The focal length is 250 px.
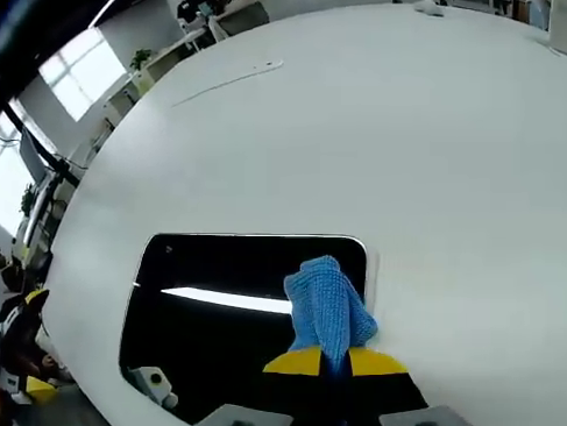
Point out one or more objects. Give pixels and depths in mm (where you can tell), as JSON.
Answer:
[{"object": "blue cleaning cloth", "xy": [327, 305], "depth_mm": 105}, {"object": "mirror", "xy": [227, 311]}]

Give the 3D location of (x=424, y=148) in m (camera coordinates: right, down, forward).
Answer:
(0.122, -0.061, 0.186)

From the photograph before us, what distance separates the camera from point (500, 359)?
8.1 centimetres

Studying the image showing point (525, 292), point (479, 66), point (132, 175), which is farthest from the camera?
point (132, 175)

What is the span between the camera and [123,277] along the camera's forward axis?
244mm

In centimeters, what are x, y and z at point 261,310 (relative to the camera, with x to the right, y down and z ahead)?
(-1.6, 6.4, 15.5)

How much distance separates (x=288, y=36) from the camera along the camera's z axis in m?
0.564

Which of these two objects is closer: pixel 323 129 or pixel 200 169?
pixel 323 129

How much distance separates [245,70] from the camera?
470 millimetres

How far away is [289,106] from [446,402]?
13.32 inches

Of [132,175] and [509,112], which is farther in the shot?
[132,175]

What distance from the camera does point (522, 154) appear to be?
143 mm

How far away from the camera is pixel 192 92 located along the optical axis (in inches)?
20.58

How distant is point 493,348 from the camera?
87mm

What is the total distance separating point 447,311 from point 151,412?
251 millimetres

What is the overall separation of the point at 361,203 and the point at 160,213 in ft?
0.764

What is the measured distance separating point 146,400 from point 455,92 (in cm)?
46.6

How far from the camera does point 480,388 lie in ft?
0.255
